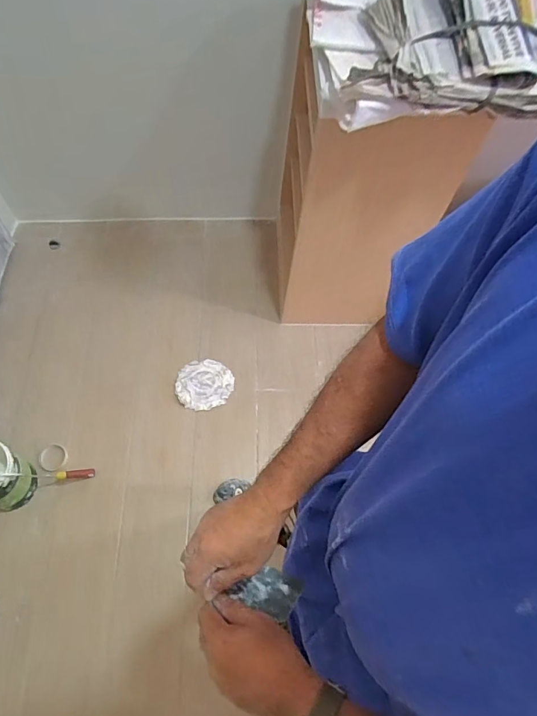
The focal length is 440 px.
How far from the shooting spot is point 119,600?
1.110m

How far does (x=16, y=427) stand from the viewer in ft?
4.252

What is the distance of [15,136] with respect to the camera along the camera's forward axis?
126.6cm

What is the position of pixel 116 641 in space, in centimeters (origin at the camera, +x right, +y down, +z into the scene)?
(-40.1, 74.7, 106.3)

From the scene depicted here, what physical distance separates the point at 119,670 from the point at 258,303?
4.099 feet

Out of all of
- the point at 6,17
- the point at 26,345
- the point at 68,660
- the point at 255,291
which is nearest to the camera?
the point at 6,17

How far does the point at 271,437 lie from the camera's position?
1.430 m

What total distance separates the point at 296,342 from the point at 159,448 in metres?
0.601

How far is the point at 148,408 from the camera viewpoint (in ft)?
4.663

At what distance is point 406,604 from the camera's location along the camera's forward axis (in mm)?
289

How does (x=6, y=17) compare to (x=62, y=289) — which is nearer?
(x=6, y=17)

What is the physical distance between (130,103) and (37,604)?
1396mm

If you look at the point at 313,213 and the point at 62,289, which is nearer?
the point at 313,213

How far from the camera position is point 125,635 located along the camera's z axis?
3.522 feet

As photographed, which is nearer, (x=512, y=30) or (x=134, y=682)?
(x=512, y=30)

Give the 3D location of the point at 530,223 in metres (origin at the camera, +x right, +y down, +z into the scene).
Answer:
(0.127, -0.065, 0.249)

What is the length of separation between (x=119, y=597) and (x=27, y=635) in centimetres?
25.0

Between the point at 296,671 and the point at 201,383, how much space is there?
44.65 inches

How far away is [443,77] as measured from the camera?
872mm

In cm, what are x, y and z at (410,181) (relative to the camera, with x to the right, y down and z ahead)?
(31.8, -40.8, 114.2)

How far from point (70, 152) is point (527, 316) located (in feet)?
5.073

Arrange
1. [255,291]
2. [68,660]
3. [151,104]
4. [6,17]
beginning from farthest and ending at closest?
[255,291] > [151,104] > [68,660] > [6,17]

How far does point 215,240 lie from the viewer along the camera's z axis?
1.804 metres
